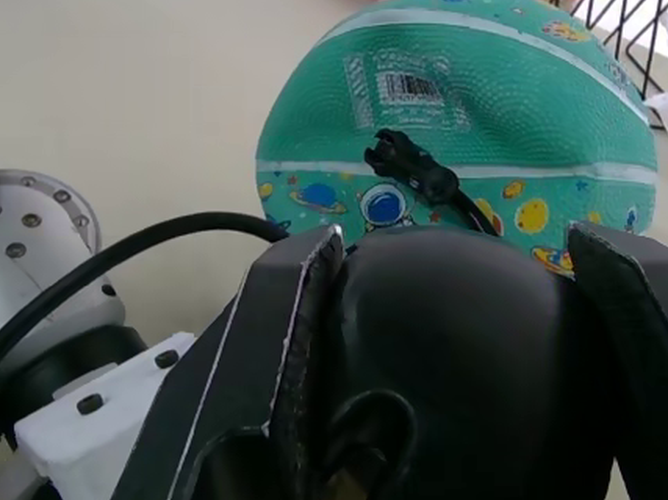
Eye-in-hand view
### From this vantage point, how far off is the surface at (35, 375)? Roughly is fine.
About 20 centimetres

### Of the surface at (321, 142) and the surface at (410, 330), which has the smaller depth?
The surface at (410, 330)

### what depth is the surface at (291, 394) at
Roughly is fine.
About 6 centimetres

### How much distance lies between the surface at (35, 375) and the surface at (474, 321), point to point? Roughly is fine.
About 17 centimetres

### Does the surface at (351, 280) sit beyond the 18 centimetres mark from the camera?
No

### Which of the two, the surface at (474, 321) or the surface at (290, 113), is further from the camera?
The surface at (290, 113)

